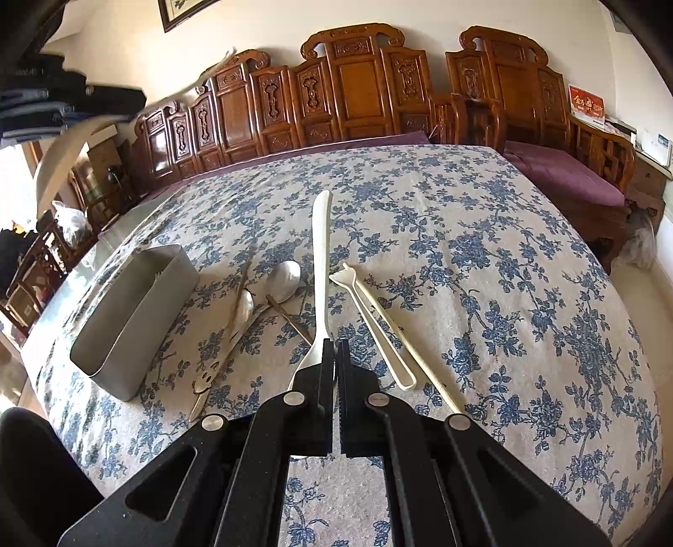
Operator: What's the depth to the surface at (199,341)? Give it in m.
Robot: 0.241 metres
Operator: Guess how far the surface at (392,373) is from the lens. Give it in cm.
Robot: 18.1 centimetres
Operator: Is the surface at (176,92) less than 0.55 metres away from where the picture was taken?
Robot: no
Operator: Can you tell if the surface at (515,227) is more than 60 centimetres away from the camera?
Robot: no
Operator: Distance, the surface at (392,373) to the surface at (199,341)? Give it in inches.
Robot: 7.7 inches
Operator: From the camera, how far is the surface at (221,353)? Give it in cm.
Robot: 22.6 centimetres
